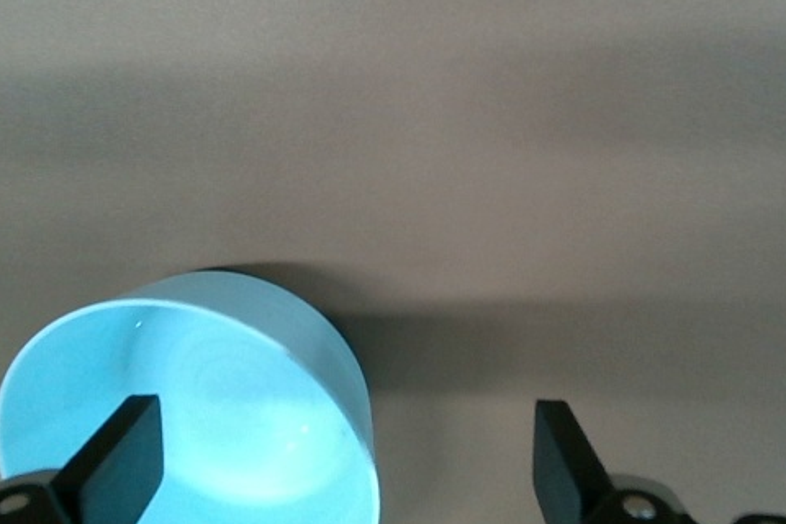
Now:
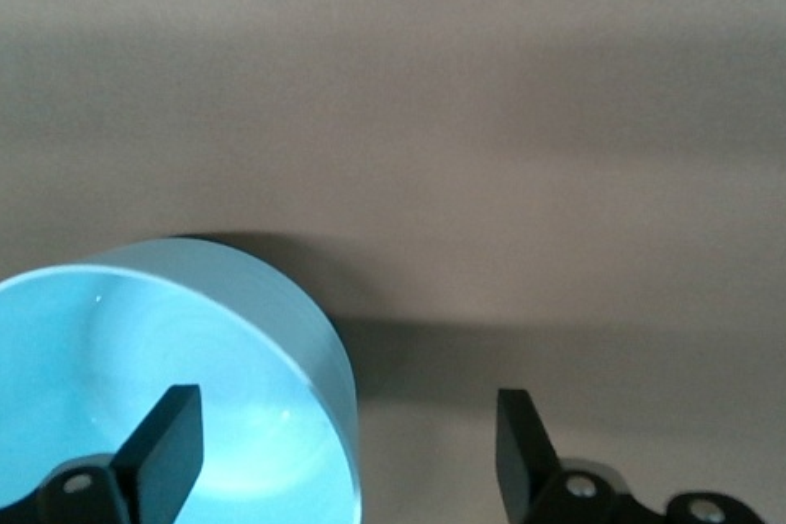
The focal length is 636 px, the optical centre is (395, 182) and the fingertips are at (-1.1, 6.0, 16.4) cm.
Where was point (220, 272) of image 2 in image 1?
[243, 298]
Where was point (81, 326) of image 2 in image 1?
[123, 357]
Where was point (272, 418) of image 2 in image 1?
[295, 429]
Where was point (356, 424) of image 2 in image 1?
[373, 425]
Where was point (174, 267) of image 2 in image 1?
[201, 296]
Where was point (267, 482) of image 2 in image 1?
[292, 488]
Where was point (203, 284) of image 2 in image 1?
[227, 308]
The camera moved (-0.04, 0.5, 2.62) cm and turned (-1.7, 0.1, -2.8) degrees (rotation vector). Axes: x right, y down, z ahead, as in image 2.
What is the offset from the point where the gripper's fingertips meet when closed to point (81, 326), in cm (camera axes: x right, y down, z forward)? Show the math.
In image 1: (123, 357)
Lens distortion: small
Without the rotation = (123, 357) rotated by (1.7, -0.1, 2.8) degrees = (116, 324)
Shift in x = 116 - 81 = 35 px
Pixels from centre = 116 - 395 = -279 px
Depth = (focal length * move right - pixels from centre * move ahead) / shift = (636 * (-0.04) - (-279) * 2.62) / 35 = (-25.44 - (-730.98)) / 35 = 705.54 / 35 = 20.2 cm
Right of the camera = (x - centre x) * depth / focal length = (81 - 395) * 20.2 / 636 = -10.0 cm
Down from the camera = (y - centre y) * depth / focal length = (326 - 182) * 20.2 / 636 = 4.6 cm
From the fingertips = (right, down, depth) - fingertips = (-10.0, 4.6, 20.2) - (-1.1, 6.0, 16.4) = (-8.9, -1.4, 3.8) cm
Between the fingers? no
